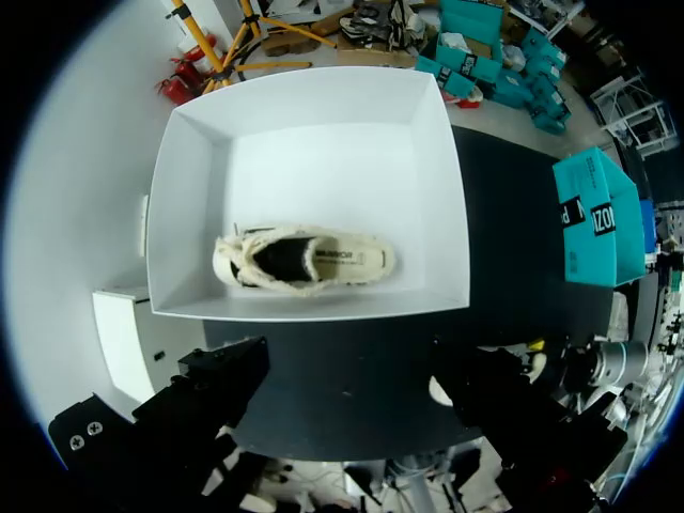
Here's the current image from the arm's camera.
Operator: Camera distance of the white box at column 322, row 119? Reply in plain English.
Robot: I'd estimate 12.6 inches.
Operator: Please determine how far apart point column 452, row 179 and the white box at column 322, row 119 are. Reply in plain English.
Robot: Roughly 9.4 inches in a straight line.
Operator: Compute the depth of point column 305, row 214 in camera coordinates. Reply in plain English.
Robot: I'd say 13.4 inches.
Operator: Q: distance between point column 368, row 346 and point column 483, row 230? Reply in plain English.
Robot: roughly 11.2 inches
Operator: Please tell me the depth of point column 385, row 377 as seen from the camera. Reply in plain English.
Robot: I'd estimate 13.7 inches.
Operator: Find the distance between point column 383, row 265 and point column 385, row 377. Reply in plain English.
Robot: It's about 7.8 inches.
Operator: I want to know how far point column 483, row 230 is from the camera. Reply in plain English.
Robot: 13.7 inches, roughly.
